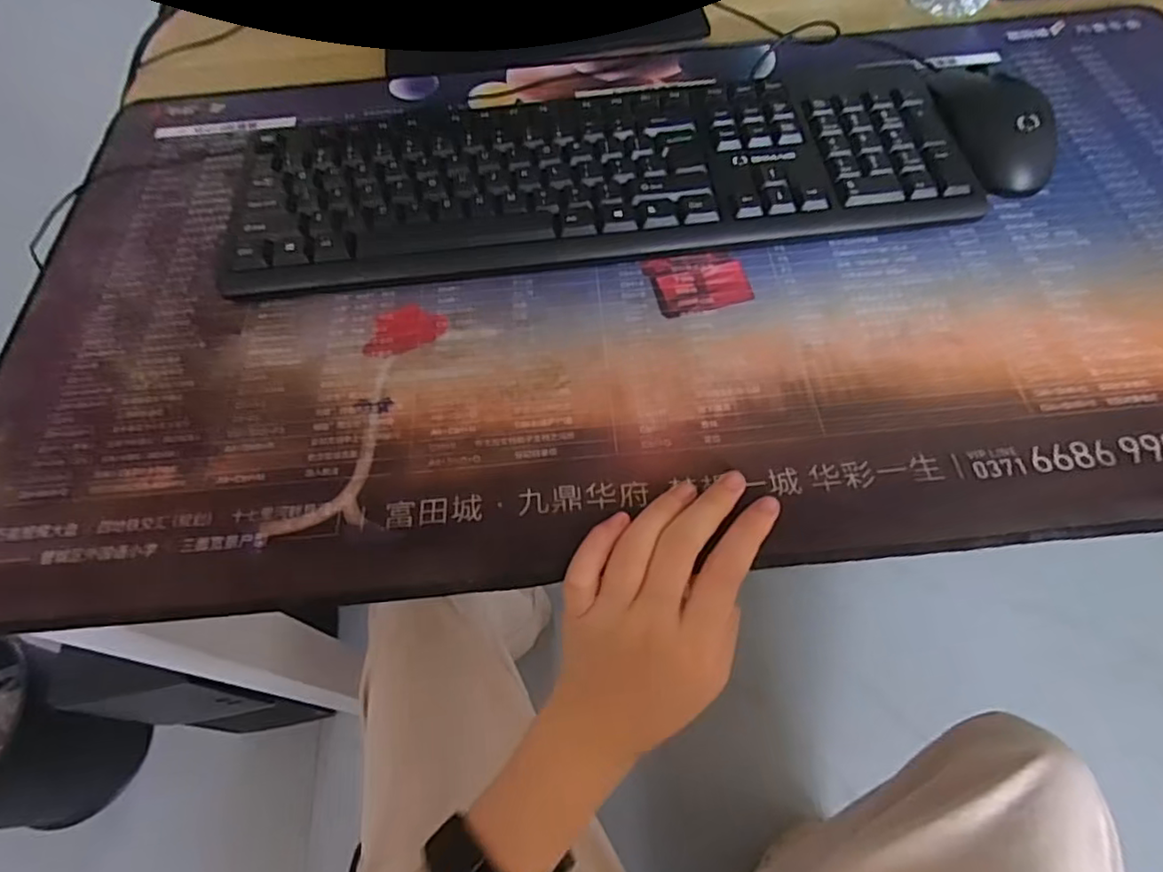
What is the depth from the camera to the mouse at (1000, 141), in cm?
38.9
